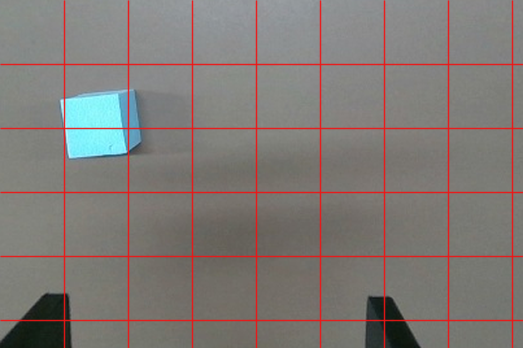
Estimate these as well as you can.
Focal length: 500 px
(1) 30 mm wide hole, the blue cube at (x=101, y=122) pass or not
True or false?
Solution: false
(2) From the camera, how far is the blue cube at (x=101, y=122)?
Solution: 499 mm
